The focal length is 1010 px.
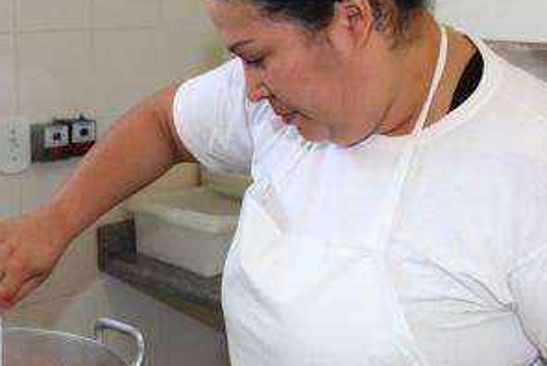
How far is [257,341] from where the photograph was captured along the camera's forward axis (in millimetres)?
1094

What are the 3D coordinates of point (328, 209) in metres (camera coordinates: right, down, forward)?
(0.06, 0.03, 1.07)

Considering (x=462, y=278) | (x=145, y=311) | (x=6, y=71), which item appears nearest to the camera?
(x=462, y=278)

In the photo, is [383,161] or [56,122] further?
[56,122]

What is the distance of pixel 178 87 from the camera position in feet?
4.42

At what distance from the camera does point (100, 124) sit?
1.92 m

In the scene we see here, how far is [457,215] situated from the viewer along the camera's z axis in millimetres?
966

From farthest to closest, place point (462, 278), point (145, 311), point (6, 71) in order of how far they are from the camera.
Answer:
1. point (145, 311)
2. point (6, 71)
3. point (462, 278)

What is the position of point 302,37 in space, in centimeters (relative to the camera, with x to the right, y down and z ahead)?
(3, -13, 95)

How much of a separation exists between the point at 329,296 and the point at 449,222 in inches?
5.7

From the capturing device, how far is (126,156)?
134cm

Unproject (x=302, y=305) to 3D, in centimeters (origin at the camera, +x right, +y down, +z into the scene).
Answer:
(3, 13, 104)

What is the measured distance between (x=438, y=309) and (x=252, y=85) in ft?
0.92

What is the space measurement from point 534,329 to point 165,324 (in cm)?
128

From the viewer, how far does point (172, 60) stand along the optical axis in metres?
2.03

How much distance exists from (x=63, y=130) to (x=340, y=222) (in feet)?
2.95

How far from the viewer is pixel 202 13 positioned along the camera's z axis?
2.07m

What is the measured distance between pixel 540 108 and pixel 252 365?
406mm

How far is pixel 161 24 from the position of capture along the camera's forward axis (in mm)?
1999

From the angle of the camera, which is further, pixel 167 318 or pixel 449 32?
pixel 167 318

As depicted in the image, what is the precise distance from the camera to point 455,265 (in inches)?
37.9

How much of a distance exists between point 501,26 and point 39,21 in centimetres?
81

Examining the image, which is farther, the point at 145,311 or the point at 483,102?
the point at 145,311
